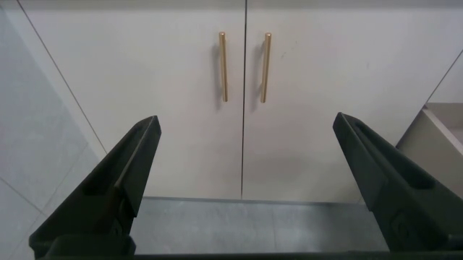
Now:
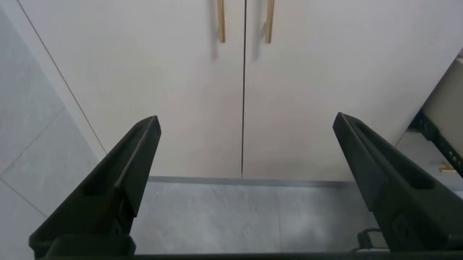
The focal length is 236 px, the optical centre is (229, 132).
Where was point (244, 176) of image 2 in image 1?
[243, 197]
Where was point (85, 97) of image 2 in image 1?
[105, 136]
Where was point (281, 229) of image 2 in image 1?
[276, 245]
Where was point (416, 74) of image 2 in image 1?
[390, 122]
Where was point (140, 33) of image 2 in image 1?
[156, 91]
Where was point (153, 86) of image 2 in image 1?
[164, 128]
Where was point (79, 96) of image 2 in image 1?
[100, 134]
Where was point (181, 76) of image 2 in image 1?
[189, 122]
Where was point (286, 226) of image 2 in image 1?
[281, 242]
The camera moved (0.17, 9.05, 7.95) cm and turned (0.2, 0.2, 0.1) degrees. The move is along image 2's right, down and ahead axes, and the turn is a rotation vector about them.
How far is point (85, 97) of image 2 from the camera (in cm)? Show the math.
Match in image 1: (105, 136)
Lens distortion: small
With the camera's turn undone = (105, 136) rotated by (-0.2, -0.2, -0.1) degrees = (104, 137)
Parallax in y = 137 - 97 = 40 px
Pixels from centre = 137 - 132 = 5 px
Depth = (focal length * move down - pixels from centre * move ahead) / parallax = (236 * 9.05 - 5 * 7.95) / 40 = (2135.8 - 39.75) / 40 = 2096.05 / 40 = 52.4 cm
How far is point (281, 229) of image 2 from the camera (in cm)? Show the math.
Match in image 1: (276, 245)
Lens distortion: small
With the camera's turn undone = (276, 245) rotated by (-0.2, -0.2, -0.1) degrees = (275, 246)
Parallax in y = 246 - 229 = 17 px
Pixels from centre = 246 - 132 = 114 px
Depth = (focal length * move down - pixels from centre * move ahead) / parallax = (236 * 9.05 - 114 * 7.95) / 17 = (2135.8 - 906.3) / 17 = 1229.5 / 17 = 72.3 cm
